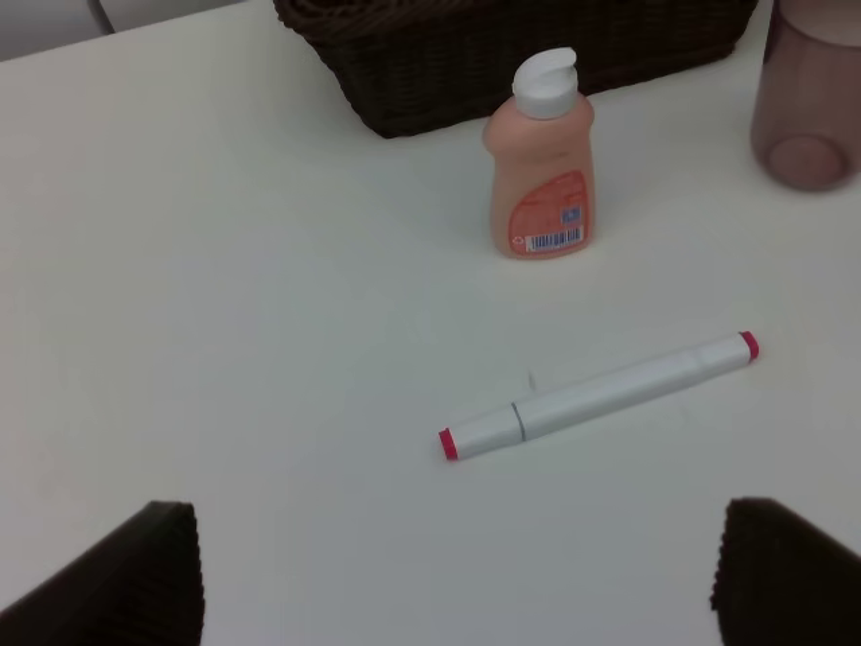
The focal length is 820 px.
> How wide is the marker from the gripper's point of view?
A) 3.1 centimeters
B) 1.7 centimeters
B
> In this picture, how far from the camera is the peach-pink bottle?
A) 23.4 centimeters
B) 39.2 centimeters
C) 65.6 centimeters
D) 109.8 centimeters
B
> width of the peach-pink bottle?
A) 2.5 centimeters
B) 4.9 centimeters
B
> how big is the marker lengthwise
A) 15.7 centimeters
B) 3.7 centimeters
C) 7.6 centimeters
A
